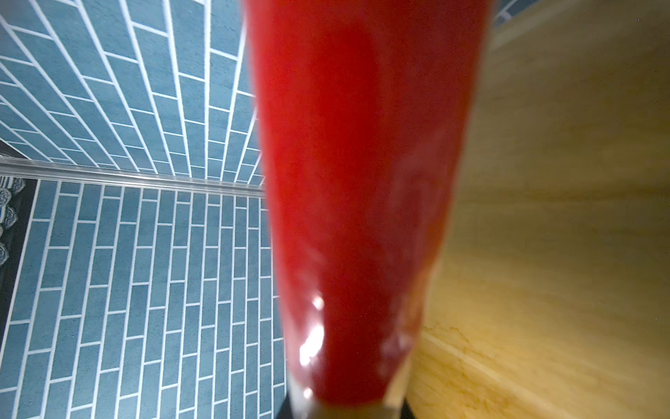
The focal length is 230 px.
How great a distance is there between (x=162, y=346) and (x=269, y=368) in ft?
0.972

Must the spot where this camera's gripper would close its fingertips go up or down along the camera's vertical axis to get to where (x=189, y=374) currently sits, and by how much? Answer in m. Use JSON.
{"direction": "down", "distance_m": 0.340}

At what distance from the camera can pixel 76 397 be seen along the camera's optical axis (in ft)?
1.725

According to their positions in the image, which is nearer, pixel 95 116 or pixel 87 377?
pixel 95 116

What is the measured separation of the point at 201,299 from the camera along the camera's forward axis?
2.238ft

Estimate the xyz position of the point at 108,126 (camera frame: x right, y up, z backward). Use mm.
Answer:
(-452, 169, -460)

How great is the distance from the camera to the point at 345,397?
0.073 m

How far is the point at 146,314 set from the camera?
24.22 inches

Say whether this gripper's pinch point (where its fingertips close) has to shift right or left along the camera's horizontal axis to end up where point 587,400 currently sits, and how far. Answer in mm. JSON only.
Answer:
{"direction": "right", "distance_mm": 85}

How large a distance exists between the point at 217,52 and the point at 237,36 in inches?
1.62

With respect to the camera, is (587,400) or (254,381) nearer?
(587,400)

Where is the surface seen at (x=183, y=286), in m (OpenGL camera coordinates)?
(-0.445, -0.178, -0.666)

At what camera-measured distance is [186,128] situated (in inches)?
19.14

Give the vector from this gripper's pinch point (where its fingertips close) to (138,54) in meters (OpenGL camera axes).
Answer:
(-0.275, 0.260, -0.228)

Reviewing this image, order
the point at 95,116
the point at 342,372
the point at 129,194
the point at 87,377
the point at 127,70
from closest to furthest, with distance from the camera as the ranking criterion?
the point at 342,372
the point at 127,70
the point at 95,116
the point at 87,377
the point at 129,194

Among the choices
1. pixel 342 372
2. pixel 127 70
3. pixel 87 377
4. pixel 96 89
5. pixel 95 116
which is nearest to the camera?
pixel 342 372

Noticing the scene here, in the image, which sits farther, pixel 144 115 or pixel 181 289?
pixel 181 289

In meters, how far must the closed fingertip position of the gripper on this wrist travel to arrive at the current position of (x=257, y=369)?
0.768

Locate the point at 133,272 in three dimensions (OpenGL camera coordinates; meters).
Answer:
(-0.545, -0.131, -0.620)

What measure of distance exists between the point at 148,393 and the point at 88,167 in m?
0.555

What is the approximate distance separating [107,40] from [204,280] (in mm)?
558

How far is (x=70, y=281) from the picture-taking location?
56.0cm

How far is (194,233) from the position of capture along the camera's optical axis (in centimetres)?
70.7

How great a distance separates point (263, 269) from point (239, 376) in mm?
291

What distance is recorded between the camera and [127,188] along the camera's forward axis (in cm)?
65.1

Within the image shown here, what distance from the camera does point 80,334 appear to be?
0.548 meters

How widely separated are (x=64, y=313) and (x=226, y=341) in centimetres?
36.3
